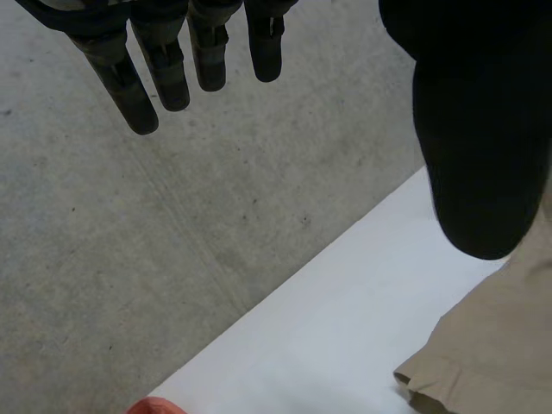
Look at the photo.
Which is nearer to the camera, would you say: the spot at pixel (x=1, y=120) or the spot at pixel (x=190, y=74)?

the spot at pixel (x=1, y=120)

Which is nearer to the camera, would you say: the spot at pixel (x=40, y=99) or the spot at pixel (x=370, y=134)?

the spot at pixel (x=40, y=99)

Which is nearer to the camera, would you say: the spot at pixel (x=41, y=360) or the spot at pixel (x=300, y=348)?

the spot at pixel (x=300, y=348)

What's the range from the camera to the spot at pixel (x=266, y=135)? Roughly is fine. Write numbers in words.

twenty-seven inches

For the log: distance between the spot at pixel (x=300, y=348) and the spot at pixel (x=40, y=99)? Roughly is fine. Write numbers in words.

twenty-one inches

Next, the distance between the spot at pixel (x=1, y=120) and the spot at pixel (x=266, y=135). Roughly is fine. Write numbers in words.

seventeen inches

